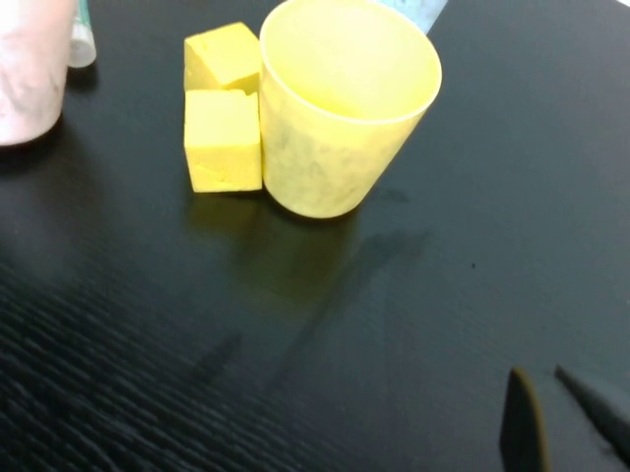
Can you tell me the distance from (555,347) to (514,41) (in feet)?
0.789

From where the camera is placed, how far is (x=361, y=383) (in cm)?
27.7

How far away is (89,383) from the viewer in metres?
0.253

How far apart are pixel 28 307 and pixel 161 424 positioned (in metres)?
0.080

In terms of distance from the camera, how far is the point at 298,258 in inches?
12.06

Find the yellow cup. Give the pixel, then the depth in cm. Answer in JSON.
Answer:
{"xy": [340, 119], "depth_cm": 24.6}

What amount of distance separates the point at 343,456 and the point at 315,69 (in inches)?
7.56

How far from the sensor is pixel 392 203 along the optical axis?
0.338m

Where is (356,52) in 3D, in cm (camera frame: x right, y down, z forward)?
(2.5, -9.7, 30.4)

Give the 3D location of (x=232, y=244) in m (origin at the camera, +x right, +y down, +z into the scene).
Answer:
(-0.038, 0.001, 0.303)

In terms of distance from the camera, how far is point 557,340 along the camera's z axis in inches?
12.25

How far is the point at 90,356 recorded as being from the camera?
259mm

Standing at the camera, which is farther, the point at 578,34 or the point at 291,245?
the point at 578,34

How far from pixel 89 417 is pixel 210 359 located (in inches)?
2.14

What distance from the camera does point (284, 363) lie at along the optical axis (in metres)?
0.274

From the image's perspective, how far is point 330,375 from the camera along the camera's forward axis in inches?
10.87

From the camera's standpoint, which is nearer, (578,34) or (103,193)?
(103,193)
